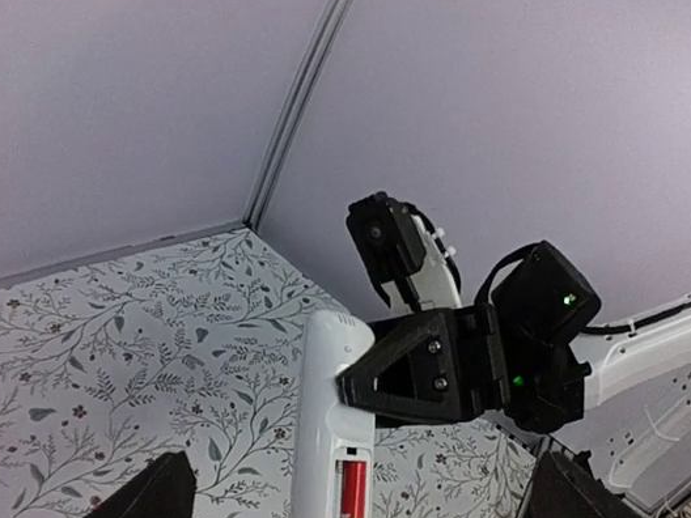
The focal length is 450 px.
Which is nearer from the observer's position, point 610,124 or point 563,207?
point 610,124

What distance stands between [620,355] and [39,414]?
1.895 feet

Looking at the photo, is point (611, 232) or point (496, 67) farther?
point (496, 67)

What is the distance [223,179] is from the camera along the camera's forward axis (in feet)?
2.69

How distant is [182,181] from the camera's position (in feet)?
2.41

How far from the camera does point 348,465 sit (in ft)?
0.64

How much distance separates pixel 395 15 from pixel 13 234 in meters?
0.70

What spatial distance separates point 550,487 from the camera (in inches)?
3.28

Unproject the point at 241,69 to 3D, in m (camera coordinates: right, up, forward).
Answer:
(-0.176, 0.315, 0.688)

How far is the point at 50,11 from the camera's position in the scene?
0.38 metres

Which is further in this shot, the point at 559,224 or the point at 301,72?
the point at 301,72

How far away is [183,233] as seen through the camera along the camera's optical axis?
0.80m

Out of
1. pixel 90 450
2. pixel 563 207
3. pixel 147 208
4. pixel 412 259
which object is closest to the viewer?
pixel 412 259

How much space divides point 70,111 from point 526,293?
0.57 metres

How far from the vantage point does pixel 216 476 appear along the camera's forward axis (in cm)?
43.7

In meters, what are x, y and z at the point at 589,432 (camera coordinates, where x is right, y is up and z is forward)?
(0.437, -0.315, 0.681)

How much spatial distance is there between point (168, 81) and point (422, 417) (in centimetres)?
58.5

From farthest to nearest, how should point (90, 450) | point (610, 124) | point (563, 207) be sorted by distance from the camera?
point (563, 207), point (610, 124), point (90, 450)

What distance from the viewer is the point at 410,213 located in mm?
273

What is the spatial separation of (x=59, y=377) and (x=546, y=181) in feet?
2.37

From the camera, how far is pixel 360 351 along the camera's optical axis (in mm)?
220

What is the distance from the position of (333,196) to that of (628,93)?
21.92 inches

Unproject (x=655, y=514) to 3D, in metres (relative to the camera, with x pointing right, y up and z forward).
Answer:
(0.561, -0.473, 0.588)
